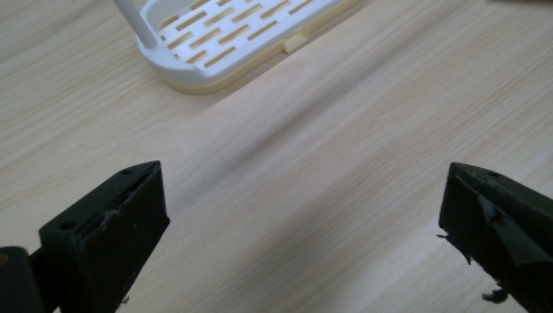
- Depth of pixel (268, 14) from the viewer?
a. 18.5 centimeters b. 12.0 centimeters
- a. 18.5 centimeters
- Pixel (404, 55) is how far from the camera?
a. 18.3 centimeters b. 33.5 centimeters
- a. 18.3 centimeters
- I'd like the distance from the camera to pixel (369, 249).
a. 8.1 centimeters b. 15.0 centimeters c. 27.8 centimeters
- b. 15.0 centimeters
- Give me the depth of pixel (268, 158).
a. 16.8 centimeters b. 24.8 centimeters
- a. 16.8 centimeters
- Pixel (58, 37): less than 50 centimeters from camera?
a. Yes b. No
- a. Yes
- I need to know if pixel (501, 270) is closer than 3 centimeters to the camera.
a. No b. Yes
- a. No
- Need depth of pixel (505, 168) from the camera.
a. 7.7 centimeters b. 15.9 centimeters c. 32.8 centimeters
- b. 15.9 centimeters
